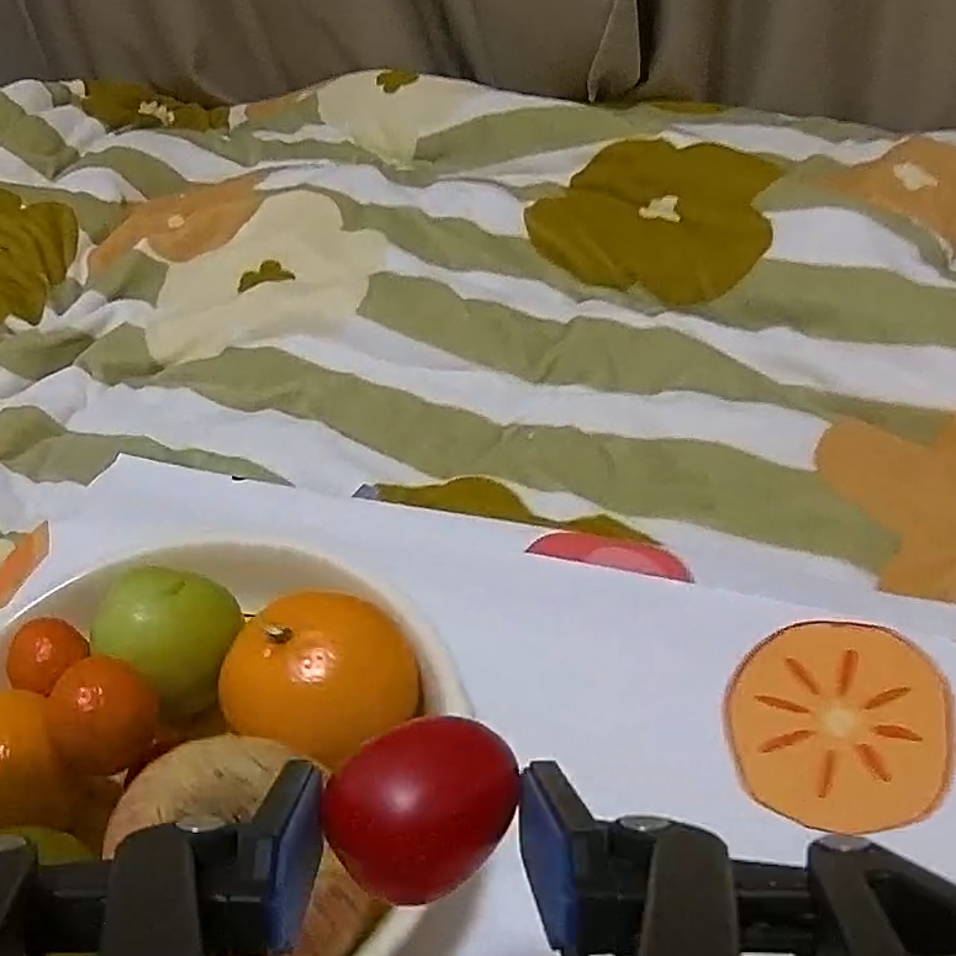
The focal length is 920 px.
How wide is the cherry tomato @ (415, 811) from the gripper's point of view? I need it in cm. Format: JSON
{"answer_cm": 3.1}

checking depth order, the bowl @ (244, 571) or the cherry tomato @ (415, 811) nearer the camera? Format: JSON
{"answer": "cherry tomato"}

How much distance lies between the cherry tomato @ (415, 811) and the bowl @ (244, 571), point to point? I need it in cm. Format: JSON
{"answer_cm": 21.8}

